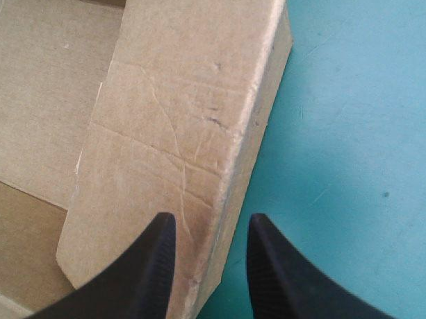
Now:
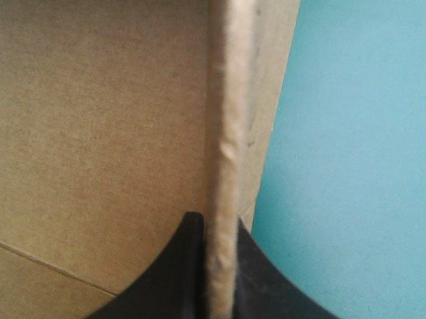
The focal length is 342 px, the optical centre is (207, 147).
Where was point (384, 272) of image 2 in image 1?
[317, 69]
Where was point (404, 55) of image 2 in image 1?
out of view
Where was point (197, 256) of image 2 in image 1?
on the gripper
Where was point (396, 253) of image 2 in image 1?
[338, 43]
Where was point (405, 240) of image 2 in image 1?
[354, 25]
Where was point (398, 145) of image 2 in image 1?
out of view
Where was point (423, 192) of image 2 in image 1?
out of view
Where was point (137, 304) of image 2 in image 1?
on the gripper
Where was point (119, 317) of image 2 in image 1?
on the gripper
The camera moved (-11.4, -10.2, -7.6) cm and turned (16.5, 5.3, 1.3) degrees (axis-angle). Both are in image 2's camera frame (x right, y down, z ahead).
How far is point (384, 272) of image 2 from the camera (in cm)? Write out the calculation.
In image 1: (317, 69)
Lens distortion: small
With the camera's turn undone = (317, 69) rotated by (-16.5, -5.3, -1.3) degrees = (280, 168)
Parallax in x = 280 − 384 = -104 px
Pixels from centre = 280 − 207 = 73 px
Depth = (focal length × move right − pixels from centre × move ahead) / parallax = (342 × (-11.4) − 73 × (-7.6)) / (-104) = (-3898.8 − (-554.8)) / (-104) = -3344 / (-104) = 32.2 cm
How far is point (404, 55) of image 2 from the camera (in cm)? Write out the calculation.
In image 1: out of view, so can't triangulate
Depth ≈ 38.5 cm
